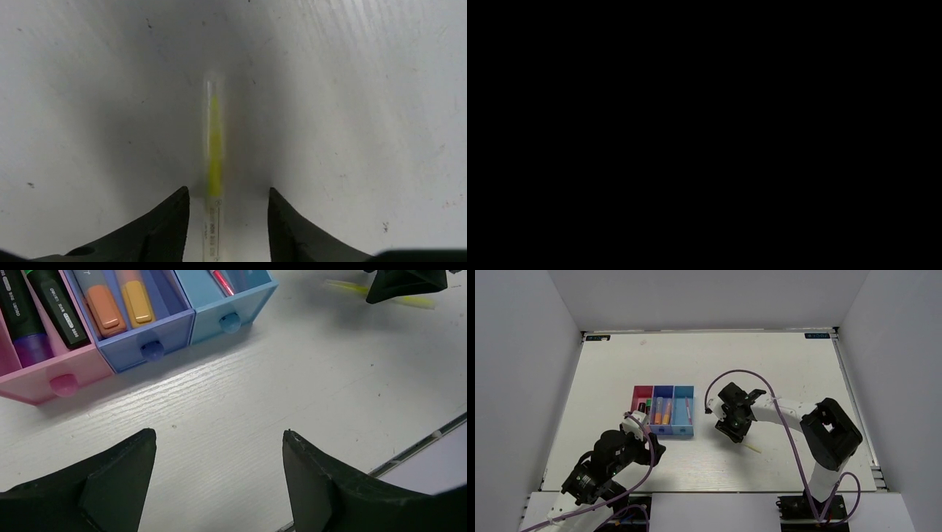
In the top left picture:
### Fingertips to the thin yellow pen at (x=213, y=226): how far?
1 inch.

